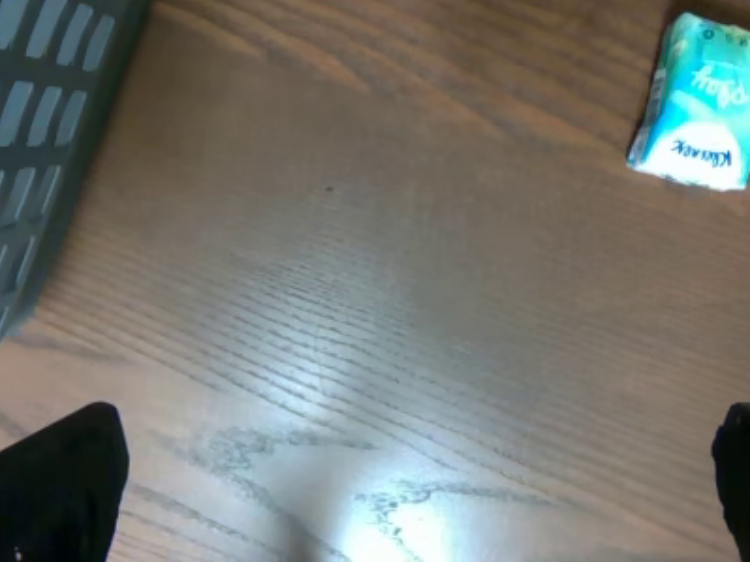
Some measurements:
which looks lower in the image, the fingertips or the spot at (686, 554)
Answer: The spot at (686, 554).
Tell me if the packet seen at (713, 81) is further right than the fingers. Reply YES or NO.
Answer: YES
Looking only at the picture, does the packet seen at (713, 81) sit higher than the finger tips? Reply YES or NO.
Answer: YES.
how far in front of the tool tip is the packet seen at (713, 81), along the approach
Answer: Approximately 212 mm.
